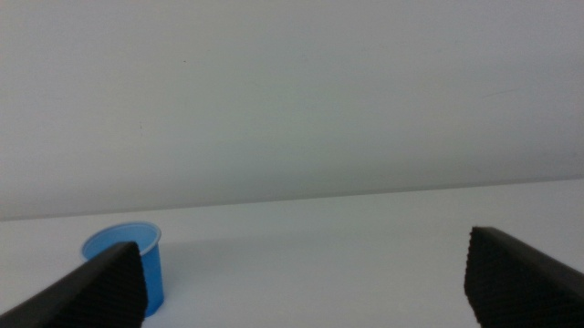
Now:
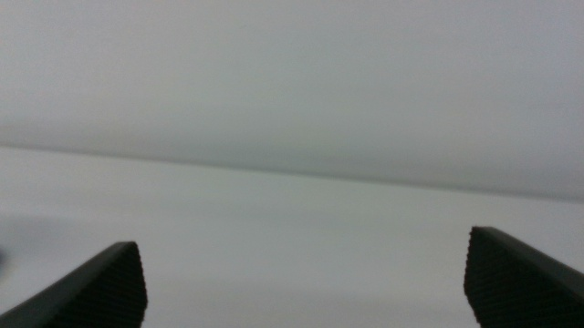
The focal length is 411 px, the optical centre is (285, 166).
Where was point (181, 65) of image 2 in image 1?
[132, 104]
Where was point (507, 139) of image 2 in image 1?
[474, 126]
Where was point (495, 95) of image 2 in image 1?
[453, 84]
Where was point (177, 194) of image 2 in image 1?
hidden
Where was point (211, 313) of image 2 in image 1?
out of view
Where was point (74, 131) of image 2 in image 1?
[30, 192]
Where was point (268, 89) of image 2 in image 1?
[226, 115]
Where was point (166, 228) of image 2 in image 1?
hidden
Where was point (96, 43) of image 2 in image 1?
[40, 95]
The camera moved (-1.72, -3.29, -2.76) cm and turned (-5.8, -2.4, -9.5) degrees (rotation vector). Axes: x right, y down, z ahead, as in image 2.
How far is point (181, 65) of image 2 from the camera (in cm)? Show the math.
Match in image 1: (132, 104)
Lens distortion: small
Corrected for the turn = (132, 104) rotated by (5.8, 2.4, 9.5) degrees = (164, 39)
Shift in y = 39 - 65 = -26 px
Pixels from centre = 39 - 166 = -127 px
Depth = (focal length * move down - pixels from centre * move ahead) / shift = (411 * (-3.29) - (-127) * (-2.76)) / (-26) = (-1352.19 - 350.52) / (-26) = -1702.71 / (-26) = 65.5 cm
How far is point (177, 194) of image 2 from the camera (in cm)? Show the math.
Match in image 1: hidden, so can't triangulate
Depth ≈ 55.7 cm
